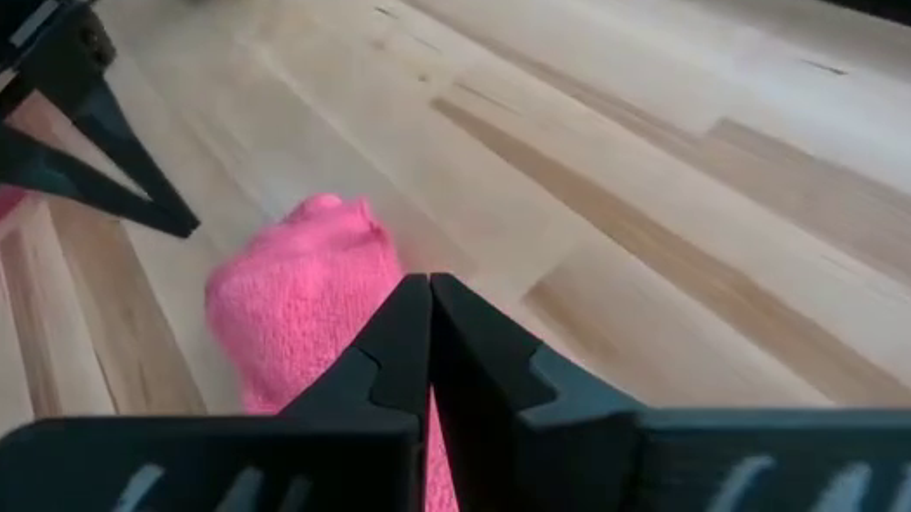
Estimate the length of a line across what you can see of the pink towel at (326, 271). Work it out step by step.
True size ≈ 8.2 cm
Edge pixels: (230, 355), (381, 224)
Size in the image = √((381 - 230)² + (355 - 224)²) = 200 px
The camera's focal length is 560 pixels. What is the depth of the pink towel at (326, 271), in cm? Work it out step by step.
Depth = focal length × true size / size in the image = 560 × 8.2 / 200 = 23.0 cm
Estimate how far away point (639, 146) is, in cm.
24.1
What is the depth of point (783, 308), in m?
0.190
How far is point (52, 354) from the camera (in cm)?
31.6
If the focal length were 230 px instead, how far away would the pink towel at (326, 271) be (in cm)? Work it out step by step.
Depth = focal length × true size / size in the image = 230 × 8.2 / 200 = 9.4 cm
